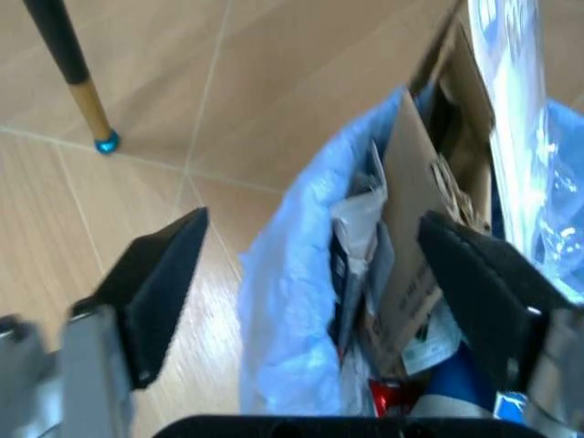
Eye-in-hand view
* **point column 93, row 71 depth (from camera):** 19.5 in.
* **estimated depth of point column 265, row 157:** 18.5 in.
* **point column 79, row 99 camera range:** 14.9 in.
* **measured depth of point column 175, row 178:** 17.7 in.
* **point column 28, row 81 camera range:** 18.9 in.
* **depth at point column 550, row 69:** 22.0 in.
* **distance camera to point column 259, row 170:** 18.2 in.
